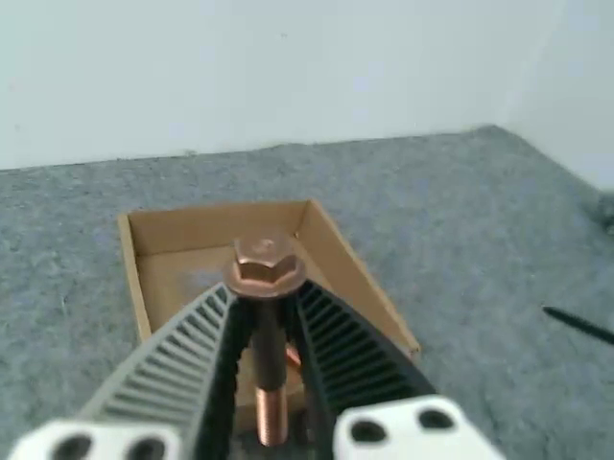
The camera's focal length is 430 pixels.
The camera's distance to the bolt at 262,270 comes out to 105 mm.
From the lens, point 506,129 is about 704 mm away.
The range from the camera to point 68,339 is 256 mm.
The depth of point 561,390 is 290 mm.
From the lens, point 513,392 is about 281 mm away.
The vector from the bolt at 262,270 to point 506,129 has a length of 709 mm.
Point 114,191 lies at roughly 382 mm from the camera.
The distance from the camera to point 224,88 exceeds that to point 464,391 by 155 mm.
